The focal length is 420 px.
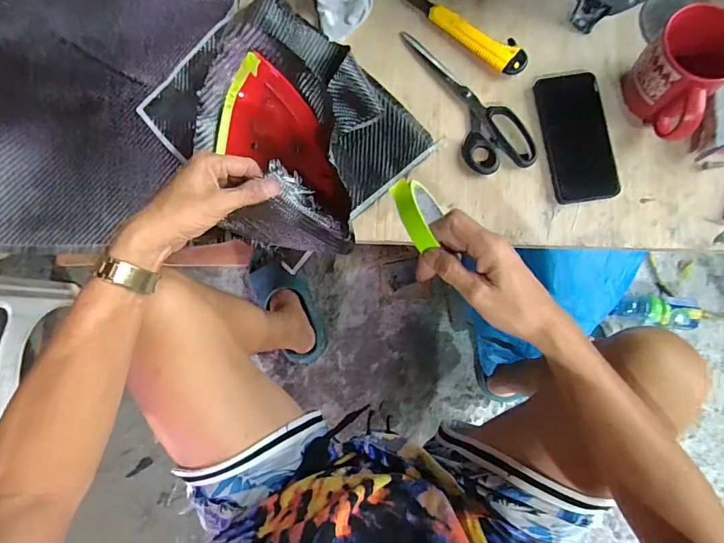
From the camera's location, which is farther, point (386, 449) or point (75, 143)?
point (75, 143)

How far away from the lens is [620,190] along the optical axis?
497 millimetres

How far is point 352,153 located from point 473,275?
0.270m

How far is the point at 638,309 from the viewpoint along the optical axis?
0.779 m

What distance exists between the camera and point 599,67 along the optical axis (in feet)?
1.737

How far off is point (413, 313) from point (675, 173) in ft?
1.712

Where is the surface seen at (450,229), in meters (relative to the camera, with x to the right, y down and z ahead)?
(0.078, -0.037, 0.365)

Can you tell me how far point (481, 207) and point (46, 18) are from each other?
0.643m

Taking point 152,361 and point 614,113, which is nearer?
point 152,361

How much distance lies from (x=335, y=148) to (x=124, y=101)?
0.290 meters

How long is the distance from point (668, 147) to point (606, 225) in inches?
5.03

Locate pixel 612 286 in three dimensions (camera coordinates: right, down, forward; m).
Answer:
(0.465, 0.028, 0.752)

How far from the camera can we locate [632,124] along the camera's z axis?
1.685ft

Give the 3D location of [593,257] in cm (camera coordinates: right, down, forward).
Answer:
(41.8, -2.5, 73.1)

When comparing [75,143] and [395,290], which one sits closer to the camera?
[75,143]

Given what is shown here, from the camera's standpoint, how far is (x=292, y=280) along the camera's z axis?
0.891 meters

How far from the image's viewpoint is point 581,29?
539 millimetres

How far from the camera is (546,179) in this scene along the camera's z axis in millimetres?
514

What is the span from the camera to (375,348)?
87.9 centimetres

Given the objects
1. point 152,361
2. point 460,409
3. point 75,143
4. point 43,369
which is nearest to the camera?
point 43,369

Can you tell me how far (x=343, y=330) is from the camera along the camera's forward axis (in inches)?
35.41

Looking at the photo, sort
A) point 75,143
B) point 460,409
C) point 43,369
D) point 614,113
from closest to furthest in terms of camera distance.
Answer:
point 43,369
point 614,113
point 75,143
point 460,409

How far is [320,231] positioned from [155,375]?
0.222m
